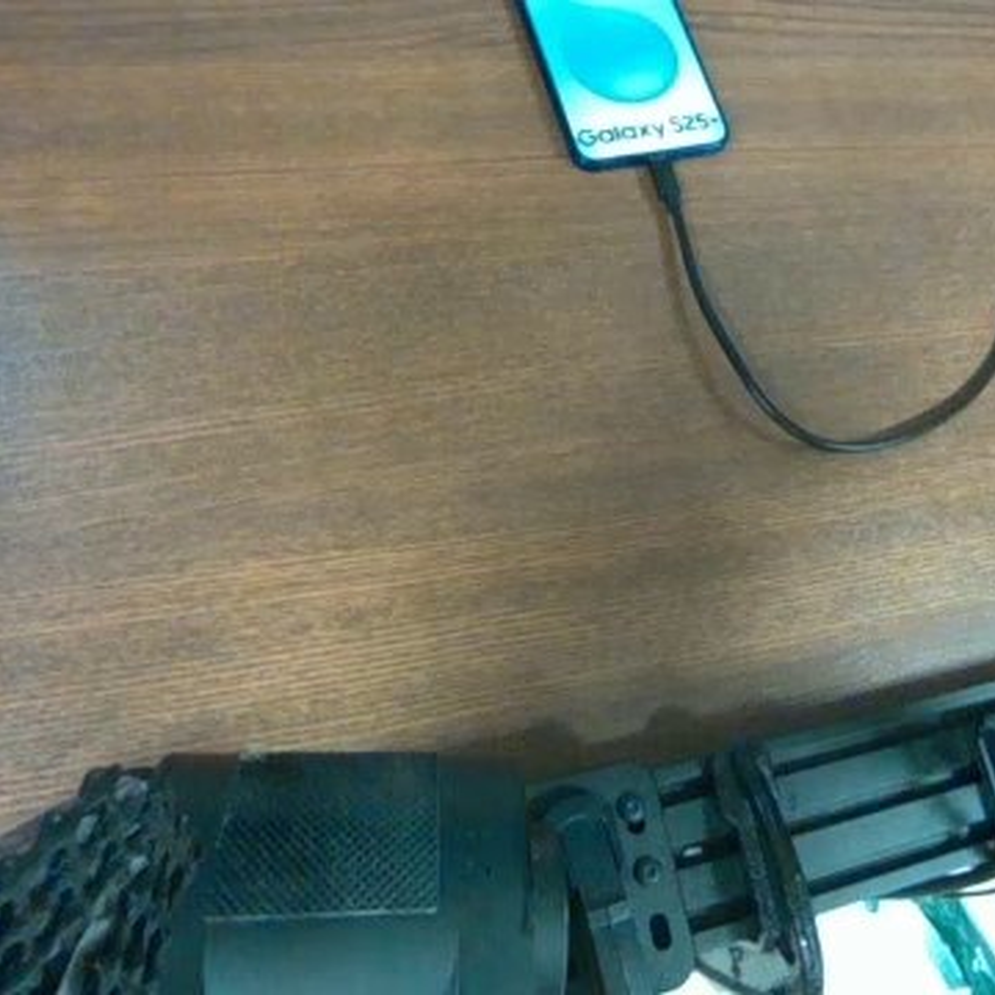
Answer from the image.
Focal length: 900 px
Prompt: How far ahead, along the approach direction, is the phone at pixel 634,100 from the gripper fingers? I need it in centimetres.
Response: 37.0 centimetres

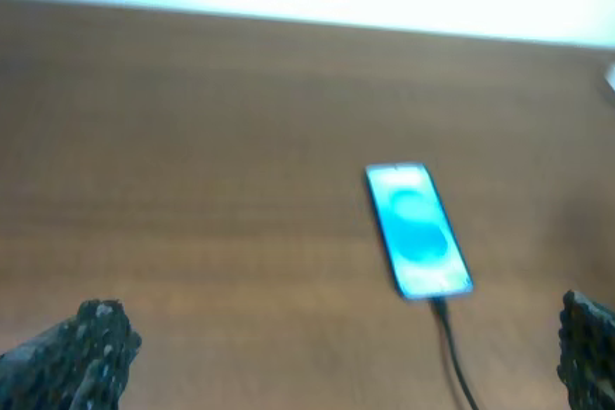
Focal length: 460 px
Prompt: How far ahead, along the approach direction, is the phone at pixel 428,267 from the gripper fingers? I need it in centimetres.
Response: 28.6 centimetres

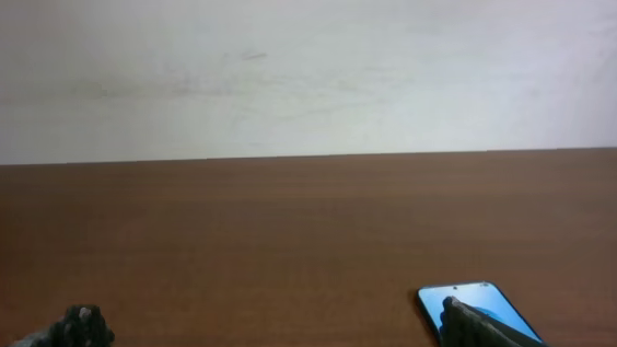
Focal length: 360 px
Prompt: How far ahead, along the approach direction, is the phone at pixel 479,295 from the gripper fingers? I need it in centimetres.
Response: 17.7 centimetres

